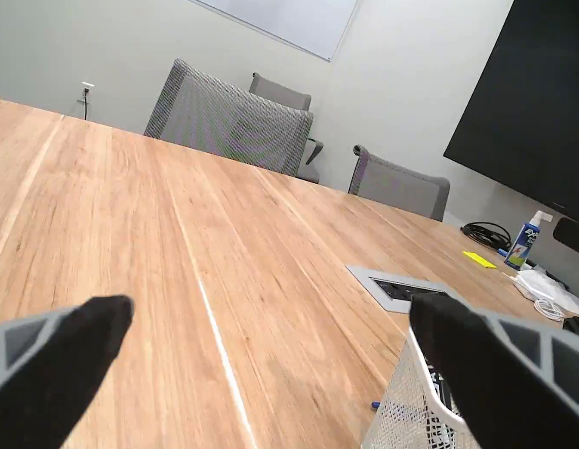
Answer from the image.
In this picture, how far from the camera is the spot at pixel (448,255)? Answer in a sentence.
It's 1.0 m away.
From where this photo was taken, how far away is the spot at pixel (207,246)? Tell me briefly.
0.5 m.
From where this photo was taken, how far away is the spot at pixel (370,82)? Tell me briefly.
2.4 m, roughly.
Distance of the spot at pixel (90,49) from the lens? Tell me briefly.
Estimated at 2.2 m.
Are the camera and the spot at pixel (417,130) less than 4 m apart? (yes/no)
Yes.
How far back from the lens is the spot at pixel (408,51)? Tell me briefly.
2.2 m, roughly.
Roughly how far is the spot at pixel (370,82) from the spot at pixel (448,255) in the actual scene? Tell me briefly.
1.6 m
